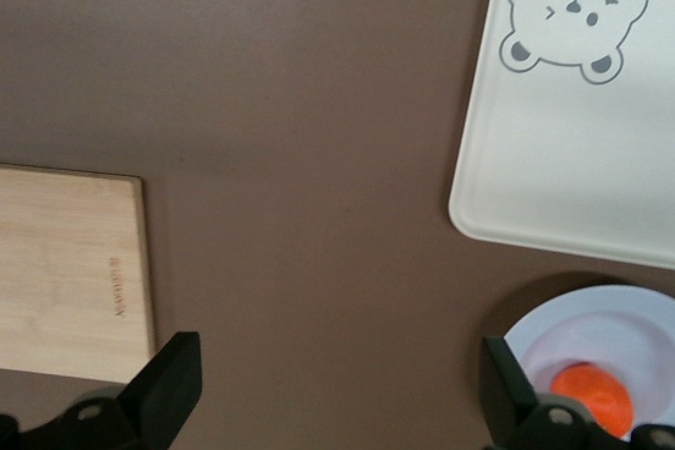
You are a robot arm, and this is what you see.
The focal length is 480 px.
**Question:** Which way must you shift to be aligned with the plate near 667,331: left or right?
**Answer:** right

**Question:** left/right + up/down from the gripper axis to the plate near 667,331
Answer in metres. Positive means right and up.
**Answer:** [0.297, -0.107]

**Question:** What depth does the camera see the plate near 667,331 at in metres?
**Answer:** 0.456

